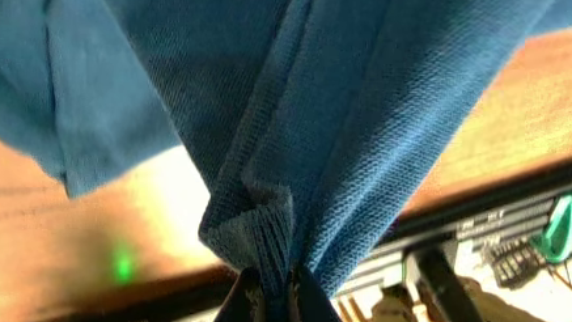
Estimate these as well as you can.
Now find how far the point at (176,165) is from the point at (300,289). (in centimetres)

18.4 cm

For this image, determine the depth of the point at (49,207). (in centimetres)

24.7 cm

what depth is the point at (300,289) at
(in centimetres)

8.1 cm

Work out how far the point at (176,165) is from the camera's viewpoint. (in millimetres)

250 mm

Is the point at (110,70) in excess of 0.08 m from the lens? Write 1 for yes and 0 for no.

1

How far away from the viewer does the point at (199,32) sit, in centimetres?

17.2 cm

